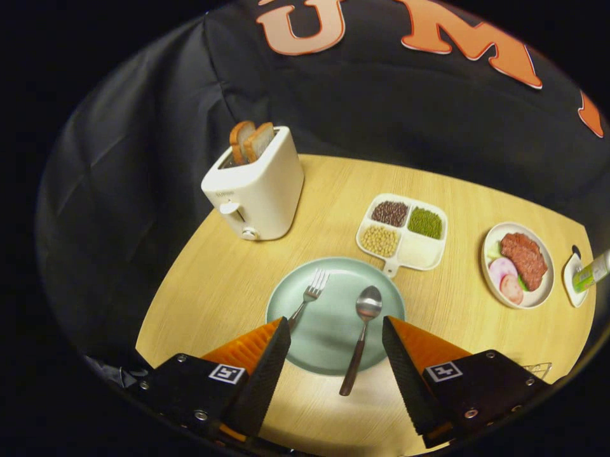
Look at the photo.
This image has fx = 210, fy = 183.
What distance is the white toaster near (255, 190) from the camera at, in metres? Estimated at 0.293 metres.
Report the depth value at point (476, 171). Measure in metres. I'd say 0.424 metres.
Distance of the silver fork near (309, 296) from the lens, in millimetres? Maybe 322 millimetres.
